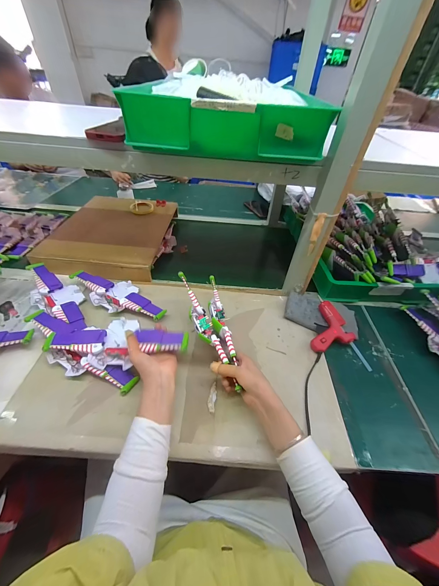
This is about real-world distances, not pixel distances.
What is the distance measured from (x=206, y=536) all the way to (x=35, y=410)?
0.368 metres

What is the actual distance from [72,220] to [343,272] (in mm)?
967

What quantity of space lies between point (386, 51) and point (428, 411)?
0.641 metres

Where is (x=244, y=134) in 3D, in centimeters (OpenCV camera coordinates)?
(4.3, -27.2, 39.1)

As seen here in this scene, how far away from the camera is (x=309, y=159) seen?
408 millimetres

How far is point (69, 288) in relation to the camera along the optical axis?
624mm

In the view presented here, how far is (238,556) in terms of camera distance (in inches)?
9.59

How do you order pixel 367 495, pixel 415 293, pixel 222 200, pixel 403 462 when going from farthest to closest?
1. pixel 222 200
2. pixel 415 293
3. pixel 367 495
4. pixel 403 462

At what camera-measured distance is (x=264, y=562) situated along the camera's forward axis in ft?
0.764

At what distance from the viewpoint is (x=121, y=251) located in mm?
707

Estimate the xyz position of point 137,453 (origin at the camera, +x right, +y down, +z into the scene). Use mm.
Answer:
(-120, 236, 335)

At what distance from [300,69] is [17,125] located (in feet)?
5.227

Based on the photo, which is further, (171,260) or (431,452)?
(171,260)

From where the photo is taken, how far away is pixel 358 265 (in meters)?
0.661

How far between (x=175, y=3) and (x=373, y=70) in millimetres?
2003

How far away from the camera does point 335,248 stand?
2.267 ft

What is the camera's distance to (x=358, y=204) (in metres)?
1.029

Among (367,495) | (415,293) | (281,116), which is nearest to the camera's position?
(281,116)

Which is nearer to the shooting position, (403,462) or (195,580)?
(195,580)

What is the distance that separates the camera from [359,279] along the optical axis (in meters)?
0.627

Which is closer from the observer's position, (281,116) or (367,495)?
(281,116)

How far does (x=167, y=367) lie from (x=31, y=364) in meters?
0.309

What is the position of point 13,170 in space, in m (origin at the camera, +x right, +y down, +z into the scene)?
(-1.222, -0.725, 1.352)
